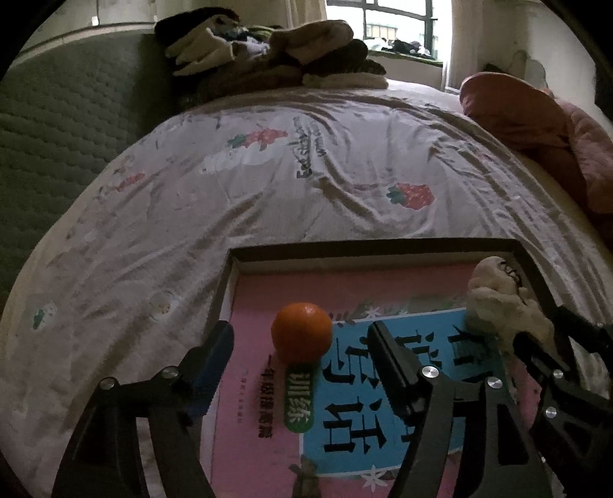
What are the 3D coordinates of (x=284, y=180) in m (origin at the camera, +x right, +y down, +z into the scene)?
(-0.024, -0.106, 0.293)

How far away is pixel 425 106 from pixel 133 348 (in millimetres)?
841

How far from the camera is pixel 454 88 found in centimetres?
161.3

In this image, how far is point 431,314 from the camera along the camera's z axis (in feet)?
0.546

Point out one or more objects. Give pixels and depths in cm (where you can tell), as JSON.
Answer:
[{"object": "cream scrunchie", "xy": [498, 303], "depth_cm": 11.6}, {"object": "orange", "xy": [302, 332], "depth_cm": 13.5}, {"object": "pink-and-blue book", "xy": [383, 402]}, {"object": "box", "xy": [383, 245], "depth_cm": 19.0}]

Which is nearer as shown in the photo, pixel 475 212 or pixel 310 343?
pixel 310 343

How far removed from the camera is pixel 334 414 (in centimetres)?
12.7

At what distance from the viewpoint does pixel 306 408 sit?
0.132 m

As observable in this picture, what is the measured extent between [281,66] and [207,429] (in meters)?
1.147

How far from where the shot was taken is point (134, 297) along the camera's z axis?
0.616 ft

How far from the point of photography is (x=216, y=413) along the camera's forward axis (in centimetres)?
12.8

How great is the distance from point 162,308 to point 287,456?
0.518 feet

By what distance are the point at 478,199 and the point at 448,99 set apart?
3.124ft

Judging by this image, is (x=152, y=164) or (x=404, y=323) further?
(x=152, y=164)

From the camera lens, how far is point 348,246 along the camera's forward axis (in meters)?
0.191

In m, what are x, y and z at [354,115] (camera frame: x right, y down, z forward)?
(0.114, -0.329, 0.446)

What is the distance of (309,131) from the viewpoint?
38.8 centimetres

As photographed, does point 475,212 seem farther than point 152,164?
No
